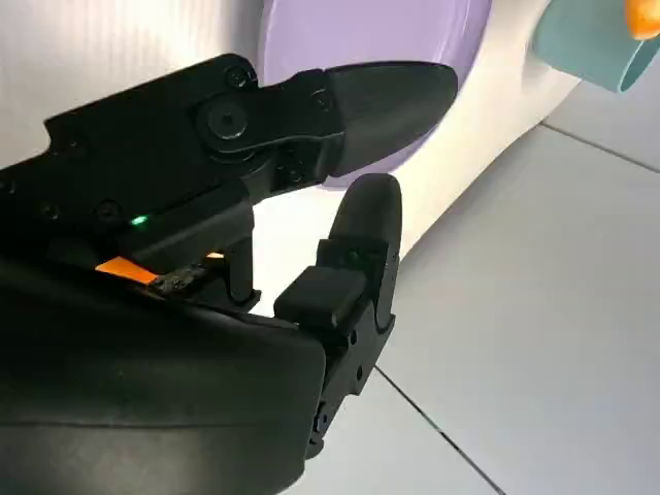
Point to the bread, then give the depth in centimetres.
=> No bread visible.
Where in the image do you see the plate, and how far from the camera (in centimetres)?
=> column 413, row 41, 28.9 centimetres
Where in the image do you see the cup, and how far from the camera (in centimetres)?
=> column 582, row 47, 38.4 centimetres
